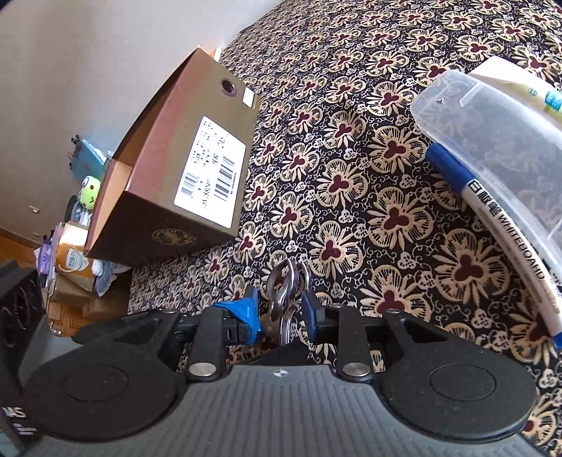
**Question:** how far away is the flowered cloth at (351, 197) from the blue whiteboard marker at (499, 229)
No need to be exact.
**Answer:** 99 millimetres

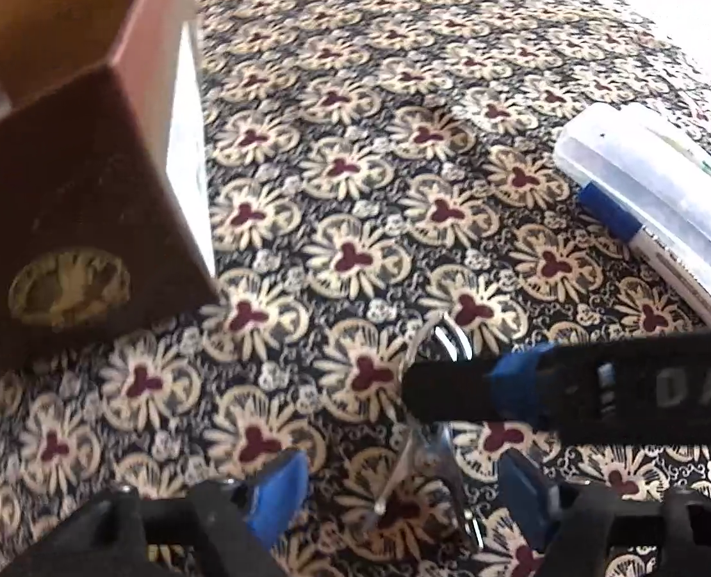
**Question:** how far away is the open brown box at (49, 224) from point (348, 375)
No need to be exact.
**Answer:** 112 millimetres

